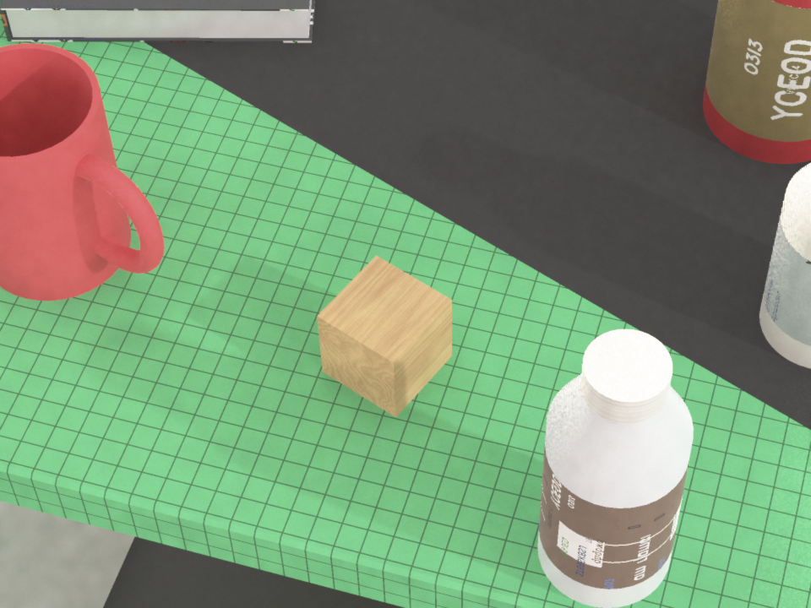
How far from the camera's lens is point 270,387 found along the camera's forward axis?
0.77 metres

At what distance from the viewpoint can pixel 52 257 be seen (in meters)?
0.77

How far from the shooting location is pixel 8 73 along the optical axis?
771 mm

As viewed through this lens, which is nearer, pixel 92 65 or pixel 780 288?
pixel 780 288

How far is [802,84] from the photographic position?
2.599 feet

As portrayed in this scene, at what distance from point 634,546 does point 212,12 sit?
35.5cm

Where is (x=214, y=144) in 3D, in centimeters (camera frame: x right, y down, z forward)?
(-8.8, -7.3, 84.8)

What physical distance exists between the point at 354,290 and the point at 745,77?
0.20 m

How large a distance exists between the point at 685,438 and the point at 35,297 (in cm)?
30.3

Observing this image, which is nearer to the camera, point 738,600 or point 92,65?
point 738,600

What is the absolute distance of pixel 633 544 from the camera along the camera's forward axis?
662mm

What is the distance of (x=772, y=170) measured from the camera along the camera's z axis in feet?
2.73

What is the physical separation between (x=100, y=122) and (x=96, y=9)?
0.14m

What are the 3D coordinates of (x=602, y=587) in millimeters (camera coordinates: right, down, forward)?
(74, 106, 687)

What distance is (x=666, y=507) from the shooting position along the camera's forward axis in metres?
0.65

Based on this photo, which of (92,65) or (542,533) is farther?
(92,65)

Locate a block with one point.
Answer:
(385,335)

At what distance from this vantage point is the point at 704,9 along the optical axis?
0.89 m
